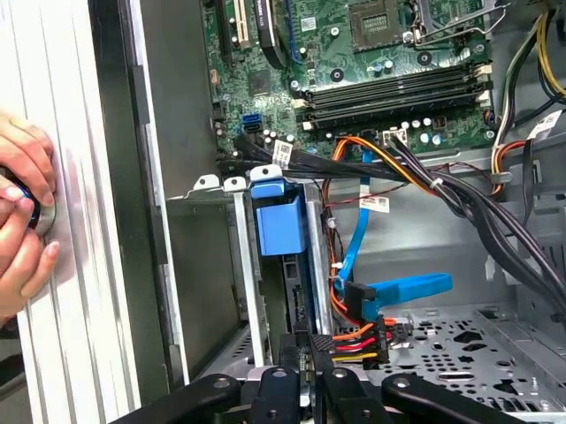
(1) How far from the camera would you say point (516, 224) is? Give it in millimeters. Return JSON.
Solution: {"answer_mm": 218}
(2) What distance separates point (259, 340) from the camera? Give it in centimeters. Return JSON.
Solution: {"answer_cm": 19.5}
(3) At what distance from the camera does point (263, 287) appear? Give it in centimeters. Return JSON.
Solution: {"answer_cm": 19.5}
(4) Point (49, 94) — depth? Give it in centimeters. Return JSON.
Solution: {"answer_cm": 40.0}
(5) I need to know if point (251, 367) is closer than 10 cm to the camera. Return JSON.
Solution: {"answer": false}
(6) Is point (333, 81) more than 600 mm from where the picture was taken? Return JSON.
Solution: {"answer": false}
